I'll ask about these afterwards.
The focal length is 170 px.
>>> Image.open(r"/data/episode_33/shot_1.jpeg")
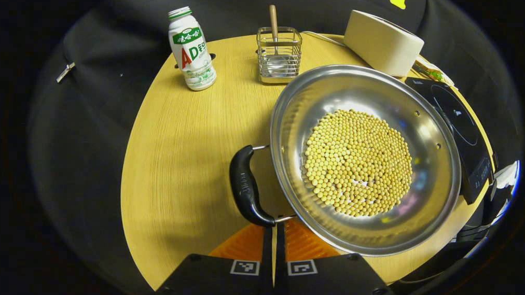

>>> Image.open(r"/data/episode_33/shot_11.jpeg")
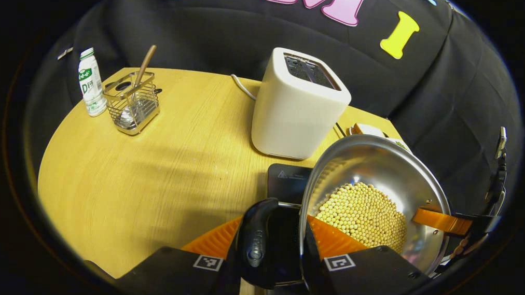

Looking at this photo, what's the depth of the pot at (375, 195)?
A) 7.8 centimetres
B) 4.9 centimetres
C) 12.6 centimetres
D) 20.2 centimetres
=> D
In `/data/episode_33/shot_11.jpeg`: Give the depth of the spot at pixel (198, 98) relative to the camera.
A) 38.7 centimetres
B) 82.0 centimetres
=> A
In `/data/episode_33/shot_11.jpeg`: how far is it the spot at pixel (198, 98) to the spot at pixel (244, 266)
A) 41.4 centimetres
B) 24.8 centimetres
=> A
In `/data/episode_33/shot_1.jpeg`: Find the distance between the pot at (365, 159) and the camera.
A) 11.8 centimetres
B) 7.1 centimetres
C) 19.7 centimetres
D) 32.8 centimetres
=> C
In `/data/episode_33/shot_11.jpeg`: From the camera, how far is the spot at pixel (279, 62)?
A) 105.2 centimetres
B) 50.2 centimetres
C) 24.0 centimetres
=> C
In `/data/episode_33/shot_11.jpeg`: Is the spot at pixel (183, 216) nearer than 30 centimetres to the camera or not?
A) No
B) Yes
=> B
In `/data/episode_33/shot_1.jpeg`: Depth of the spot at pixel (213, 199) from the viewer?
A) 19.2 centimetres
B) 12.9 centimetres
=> A
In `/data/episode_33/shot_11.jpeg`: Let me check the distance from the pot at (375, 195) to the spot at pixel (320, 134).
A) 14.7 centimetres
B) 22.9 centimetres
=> A
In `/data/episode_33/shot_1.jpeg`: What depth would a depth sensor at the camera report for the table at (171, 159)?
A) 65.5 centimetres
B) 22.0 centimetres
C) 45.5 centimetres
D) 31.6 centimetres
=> B
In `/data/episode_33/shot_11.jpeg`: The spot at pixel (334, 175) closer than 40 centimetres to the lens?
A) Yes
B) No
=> A
